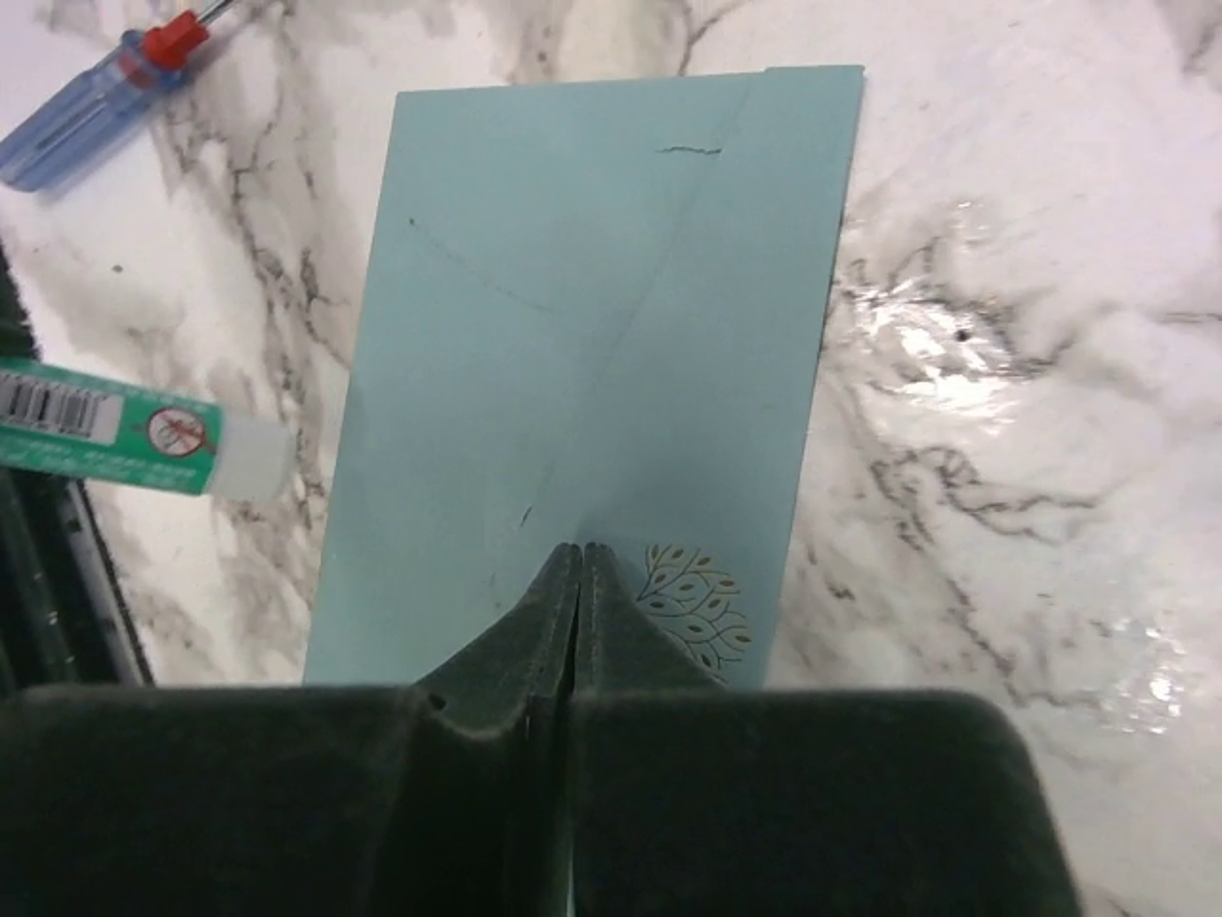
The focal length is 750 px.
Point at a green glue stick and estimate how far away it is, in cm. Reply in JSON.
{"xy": [73, 425], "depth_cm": 13.2}
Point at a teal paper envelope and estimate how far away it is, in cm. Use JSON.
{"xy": [600, 262], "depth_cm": 15.9}
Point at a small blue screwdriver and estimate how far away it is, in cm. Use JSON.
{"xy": [90, 113], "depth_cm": 21.5}
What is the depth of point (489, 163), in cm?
17.1
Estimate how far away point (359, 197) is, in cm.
18.6
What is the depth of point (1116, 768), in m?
0.12
